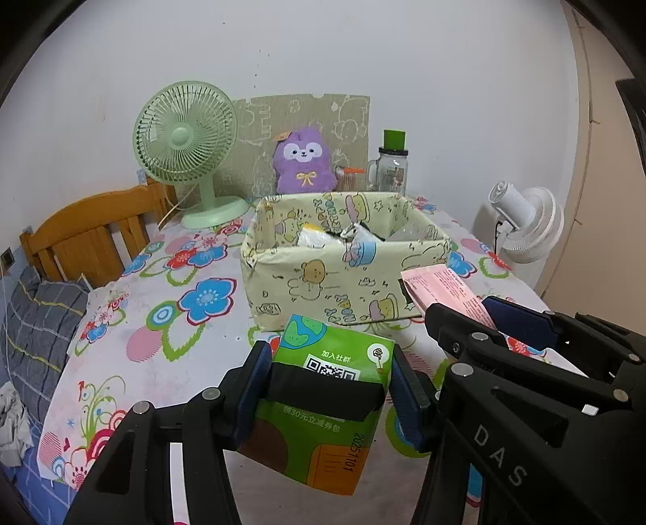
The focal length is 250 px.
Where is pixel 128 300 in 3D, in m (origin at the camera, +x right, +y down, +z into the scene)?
(-0.304, 0.028, 0.293)

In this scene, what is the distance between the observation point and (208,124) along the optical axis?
34.7cm

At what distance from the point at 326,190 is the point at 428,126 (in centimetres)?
39.5

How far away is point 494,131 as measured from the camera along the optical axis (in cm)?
58.5

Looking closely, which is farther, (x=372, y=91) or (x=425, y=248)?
(x=372, y=91)

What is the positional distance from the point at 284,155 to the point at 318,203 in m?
0.291

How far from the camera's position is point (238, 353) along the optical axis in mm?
232

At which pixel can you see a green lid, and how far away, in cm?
[394,140], 48.5 cm

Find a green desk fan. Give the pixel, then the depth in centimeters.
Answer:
[186,141], 34.4 centimeters

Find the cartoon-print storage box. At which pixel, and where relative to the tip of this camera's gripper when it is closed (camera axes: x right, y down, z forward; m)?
(343, 291), offset (0.017, -0.026, 0.095)

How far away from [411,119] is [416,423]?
747 mm

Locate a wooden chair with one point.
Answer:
[89,238]

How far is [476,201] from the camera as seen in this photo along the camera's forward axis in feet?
2.440

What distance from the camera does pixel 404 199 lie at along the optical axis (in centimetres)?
30.9

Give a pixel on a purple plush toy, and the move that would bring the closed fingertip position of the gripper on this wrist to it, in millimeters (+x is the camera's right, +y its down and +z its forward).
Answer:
(305, 161), offset (-46, -308, 385)

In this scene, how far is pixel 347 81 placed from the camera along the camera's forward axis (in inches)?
19.40

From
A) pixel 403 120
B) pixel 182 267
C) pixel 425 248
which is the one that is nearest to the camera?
pixel 425 248

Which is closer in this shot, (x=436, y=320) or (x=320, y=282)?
(x=436, y=320)

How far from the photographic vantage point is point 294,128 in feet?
1.828

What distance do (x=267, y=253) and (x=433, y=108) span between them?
702 millimetres

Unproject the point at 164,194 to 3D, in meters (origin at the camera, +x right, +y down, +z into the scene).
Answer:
(-0.442, -0.240, 0.548)

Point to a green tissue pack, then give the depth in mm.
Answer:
[323,404], 87 mm

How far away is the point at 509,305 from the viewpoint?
0.113 metres
